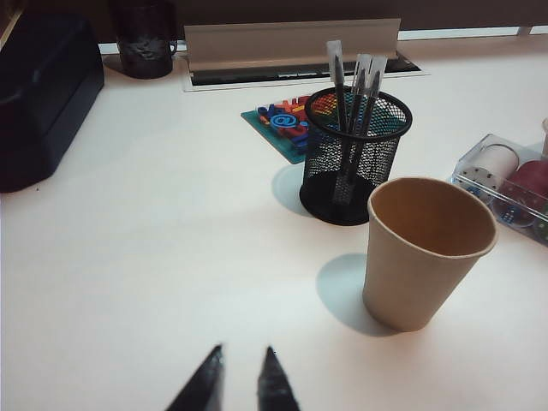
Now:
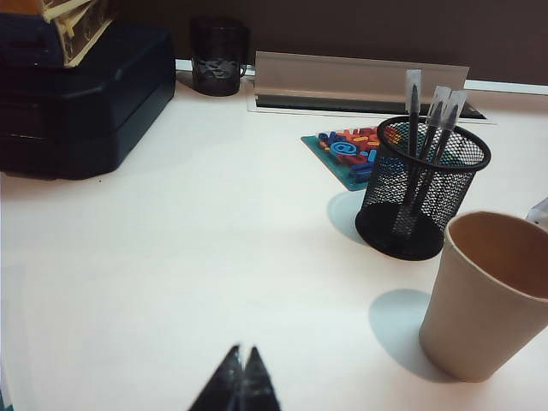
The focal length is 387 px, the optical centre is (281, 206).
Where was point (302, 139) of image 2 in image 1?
[242, 115]
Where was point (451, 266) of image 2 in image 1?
[377, 236]
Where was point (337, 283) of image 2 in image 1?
[286, 259]
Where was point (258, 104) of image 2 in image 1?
[194, 83]
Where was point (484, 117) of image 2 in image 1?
[418, 69]
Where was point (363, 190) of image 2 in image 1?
[304, 163]
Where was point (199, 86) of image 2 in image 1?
[130, 69]
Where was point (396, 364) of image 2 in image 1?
[343, 326]
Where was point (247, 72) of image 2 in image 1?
[179, 48]
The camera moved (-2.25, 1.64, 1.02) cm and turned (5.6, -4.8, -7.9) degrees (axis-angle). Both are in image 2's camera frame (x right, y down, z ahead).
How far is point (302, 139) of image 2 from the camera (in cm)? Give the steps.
In image 1: (242, 115)
Lens distortion: small
Corrected for the turn = (242, 115) rotated by (-5.6, 4.8, 7.9) degrees = (285, 152)
Disparity in x = 285 - 302 = -17 px
Pixels from centre = 285 - 281 = 4 px
Depth = (focal length × move right - pixels from centre × move ahead) / disparity = (387 × (-2.25) - 4 × 1.02) / (-17) = (-870.75 - 4.08) / (-17) = -874.83 / (-17) = 51.5 cm
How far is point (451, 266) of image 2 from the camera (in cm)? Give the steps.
In image 1: (377, 236)
Lens distortion: small
Corrected for the turn = (377, 236) rotated by (-5.6, 4.8, 7.9) degrees = (406, 291)
Disparity in x = 406 - 451 = -45 px
Pixels from centre = 406 - 281 = 125 px
Depth = (focal length × move right - pixels from centre × move ahead) / disparity = (387 × (-2.25) - 125 × 1.02) / (-45) = (-870.75 - 127.5) / (-45) = -998.25 / (-45) = 22.2 cm
